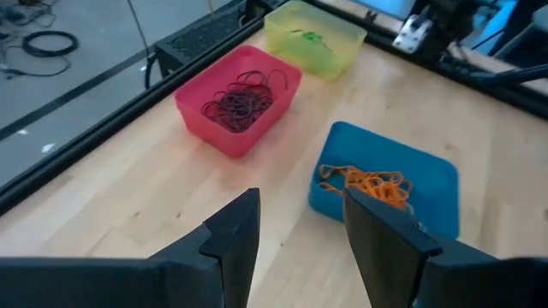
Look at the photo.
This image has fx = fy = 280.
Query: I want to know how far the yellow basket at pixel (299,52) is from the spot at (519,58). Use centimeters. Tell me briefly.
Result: I'd say 147.3 cm.
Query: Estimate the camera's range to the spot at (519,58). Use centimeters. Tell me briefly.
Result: 139.0 cm or so.
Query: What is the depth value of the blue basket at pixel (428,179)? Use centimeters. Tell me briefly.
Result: The blue basket at pixel (428,179) sits about 41.5 cm away.
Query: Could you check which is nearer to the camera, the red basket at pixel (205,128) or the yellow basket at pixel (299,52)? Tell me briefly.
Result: Going with the red basket.
